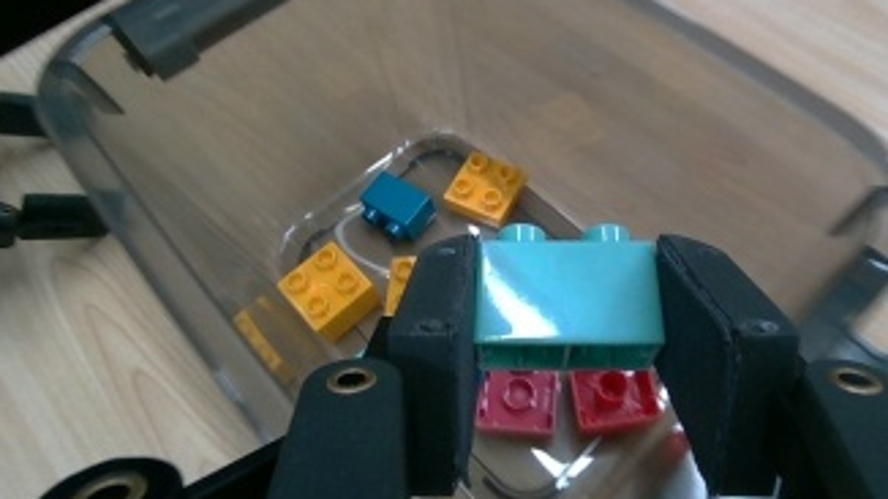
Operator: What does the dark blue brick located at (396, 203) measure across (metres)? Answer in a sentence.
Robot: For the dark blue brick located at (396, 203), the width is 0.036 m.
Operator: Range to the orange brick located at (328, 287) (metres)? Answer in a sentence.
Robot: The depth of the orange brick located at (328, 287) is 0.261 m.
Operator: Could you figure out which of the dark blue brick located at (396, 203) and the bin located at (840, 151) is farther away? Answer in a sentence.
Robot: For the dark blue brick located at (396, 203) versus the bin located at (840, 151), the deeper object is the dark blue brick.
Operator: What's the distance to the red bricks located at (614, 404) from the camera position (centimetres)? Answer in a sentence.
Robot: The distance between the lens and the red bricks located at (614, 404) is 23.1 cm.
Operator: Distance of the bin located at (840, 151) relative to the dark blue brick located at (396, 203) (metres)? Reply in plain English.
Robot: Straight-line distance, the dark blue brick located at (396, 203) to the bin located at (840, 151): 0.197 m.
